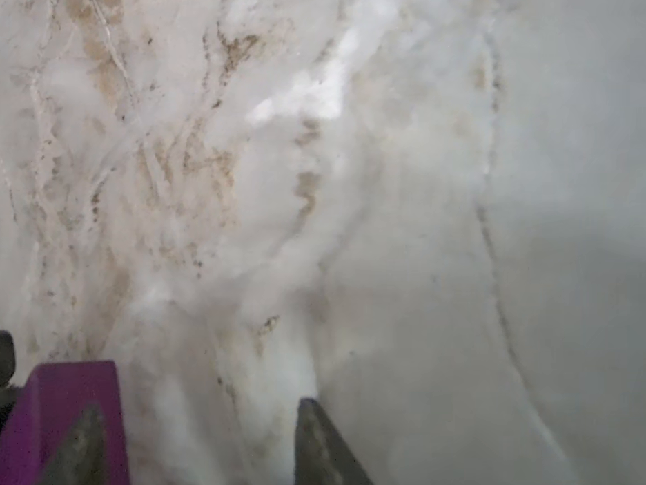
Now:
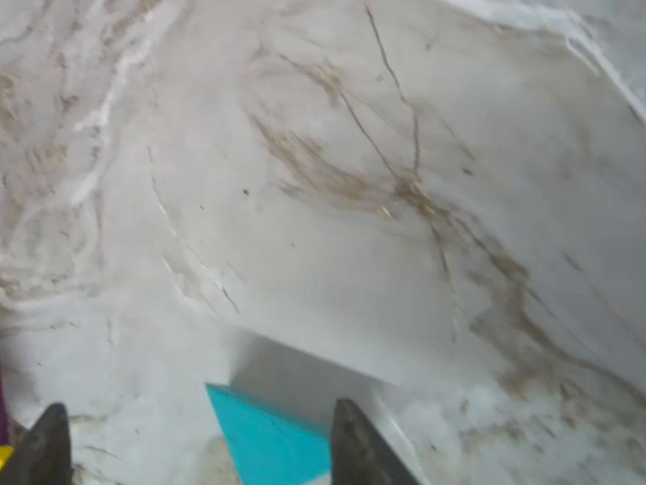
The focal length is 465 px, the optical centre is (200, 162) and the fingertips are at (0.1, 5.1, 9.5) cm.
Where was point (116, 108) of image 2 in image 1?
[365, 76]
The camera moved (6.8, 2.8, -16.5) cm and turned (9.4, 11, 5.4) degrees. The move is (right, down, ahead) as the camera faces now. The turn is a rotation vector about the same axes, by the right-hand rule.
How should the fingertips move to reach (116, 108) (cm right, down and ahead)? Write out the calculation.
Same point in image 1: (365, 76)
Lens distortion: small
With the camera's turn undone = (365, 76) rotated by (-9.4, -11, -5.4) degrees = (263, 145)
Disparity in x = 263 − 116 = 147 px
Pixels from centre = 263 − 200 = 63 px
Depth = (focal length × move right − pixels from centre × move ahead) ÷ disparity = (465 × 6.8 − 63 × (-16.5)) ÷ 147 = (3162 − (-1039.5)) ÷ 147 = 4201.5 ÷ 147 = 28.6 cm
Right of the camera ≈ -5.2 cm
Down from the camera ≈ -3.1 cm
From the fingertips = (right, down, depth) − fingertips = (-5.2, -3.1, 28.6) − (0.1, 5.1, 9.5) = (-5.3, -8.2, 19.1) cm
Would the fingertips close on that exact spot? no
